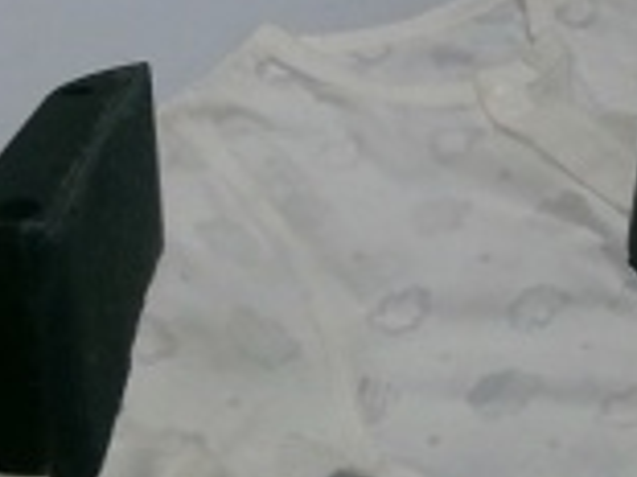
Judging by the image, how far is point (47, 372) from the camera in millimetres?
83

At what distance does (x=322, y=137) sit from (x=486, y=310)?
0.079 metres

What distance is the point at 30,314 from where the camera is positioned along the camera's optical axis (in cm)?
8.0

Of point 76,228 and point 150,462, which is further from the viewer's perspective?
point 150,462

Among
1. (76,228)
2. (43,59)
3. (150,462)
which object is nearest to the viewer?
(76,228)

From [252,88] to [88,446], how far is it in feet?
0.736

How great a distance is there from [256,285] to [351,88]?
8.6 cm

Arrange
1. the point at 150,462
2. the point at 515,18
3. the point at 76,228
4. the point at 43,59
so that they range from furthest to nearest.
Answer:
the point at 515,18 > the point at 43,59 > the point at 150,462 > the point at 76,228

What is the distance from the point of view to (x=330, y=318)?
0.254 m

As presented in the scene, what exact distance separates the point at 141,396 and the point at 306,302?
5.3 cm

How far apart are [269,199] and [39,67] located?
0.312 feet

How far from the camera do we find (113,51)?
12.24 inches

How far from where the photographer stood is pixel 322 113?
0.975ft

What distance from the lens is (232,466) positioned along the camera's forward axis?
0.227m

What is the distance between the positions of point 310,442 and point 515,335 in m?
0.067

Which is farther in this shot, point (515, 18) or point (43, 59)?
point (515, 18)

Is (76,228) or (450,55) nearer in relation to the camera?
(76,228)

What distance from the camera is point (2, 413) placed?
0.086m

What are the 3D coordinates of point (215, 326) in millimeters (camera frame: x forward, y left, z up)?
(250, 28, -25)

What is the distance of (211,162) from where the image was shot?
11.16 inches

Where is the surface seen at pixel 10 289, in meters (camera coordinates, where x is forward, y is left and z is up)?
(0.080, 0.027, -0.005)

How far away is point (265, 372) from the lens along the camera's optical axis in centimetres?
24.3

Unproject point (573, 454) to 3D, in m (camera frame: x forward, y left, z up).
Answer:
(0.234, -0.067, -0.057)
